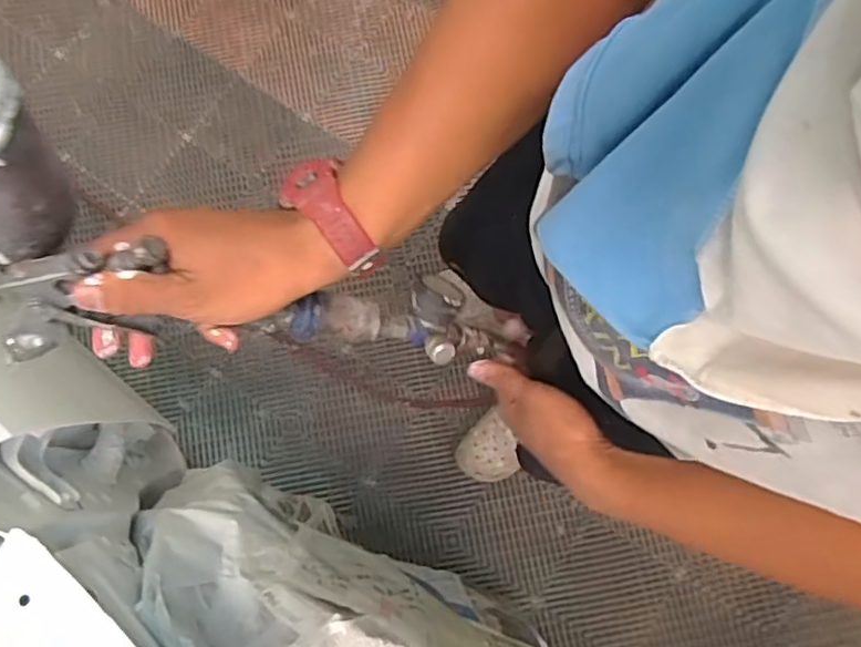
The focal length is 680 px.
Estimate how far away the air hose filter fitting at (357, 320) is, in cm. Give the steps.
Endpoints: (251, 325), (517, 352)
True size ≈ 19.5 cm
Size in pixels = sqrt((517 - 251)^2 + (352 - 325)^2) = 267 px
Distance from the camera = focal length * true size / size in pixels = 680 * 19.5 / 267 = 49.7 cm
